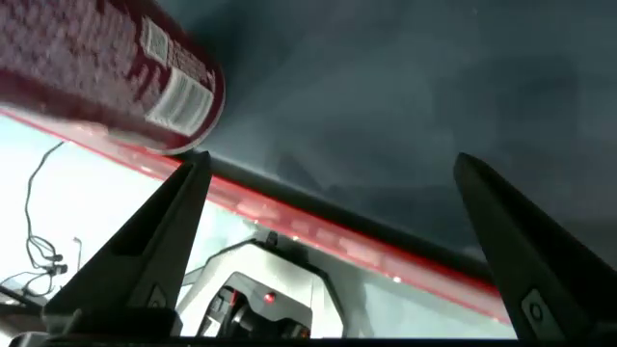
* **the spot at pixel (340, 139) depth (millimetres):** 159
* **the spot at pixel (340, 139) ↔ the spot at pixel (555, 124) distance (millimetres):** 97
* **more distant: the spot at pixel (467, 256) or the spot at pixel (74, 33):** spot at pixel (467, 256)
